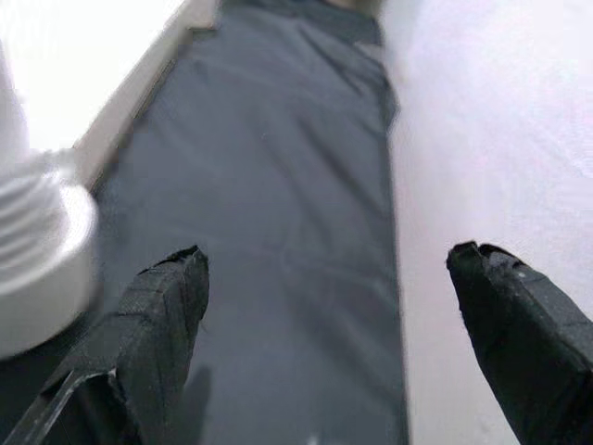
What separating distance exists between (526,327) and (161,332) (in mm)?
69

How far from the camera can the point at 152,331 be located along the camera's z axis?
0.228 feet

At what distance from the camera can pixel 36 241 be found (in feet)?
0.369

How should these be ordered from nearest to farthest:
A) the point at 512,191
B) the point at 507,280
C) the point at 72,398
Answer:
the point at 72,398, the point at 507,280, the point at 512,191

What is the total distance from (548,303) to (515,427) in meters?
0.026

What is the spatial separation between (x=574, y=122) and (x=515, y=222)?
5.9cm

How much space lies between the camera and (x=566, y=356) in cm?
6.2

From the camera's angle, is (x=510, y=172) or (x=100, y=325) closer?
(x=100, y=325)

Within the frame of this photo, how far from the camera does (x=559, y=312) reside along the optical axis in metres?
0.069

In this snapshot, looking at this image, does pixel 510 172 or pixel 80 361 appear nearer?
pixel 80 361

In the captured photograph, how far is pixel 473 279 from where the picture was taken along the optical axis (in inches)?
3.51

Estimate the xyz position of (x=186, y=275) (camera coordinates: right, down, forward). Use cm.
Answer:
(-2.6, 1.3, 9.0)

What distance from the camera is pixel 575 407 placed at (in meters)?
0.062

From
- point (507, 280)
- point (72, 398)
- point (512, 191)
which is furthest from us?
point (512, 191)

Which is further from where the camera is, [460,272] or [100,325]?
[460,272]

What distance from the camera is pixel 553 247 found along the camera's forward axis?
0.193 meters

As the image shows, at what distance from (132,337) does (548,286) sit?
8.1 centimetres

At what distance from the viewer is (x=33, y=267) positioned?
0.374 ft

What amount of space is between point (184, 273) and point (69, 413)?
3.7 centimetres

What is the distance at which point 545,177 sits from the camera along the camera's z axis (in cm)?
20.6

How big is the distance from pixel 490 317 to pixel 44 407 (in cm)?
8.4

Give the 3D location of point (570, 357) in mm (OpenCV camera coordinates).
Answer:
(45, 22, 62)

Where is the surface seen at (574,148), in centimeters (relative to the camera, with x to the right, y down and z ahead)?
(14.3, -3.7, 19.3)
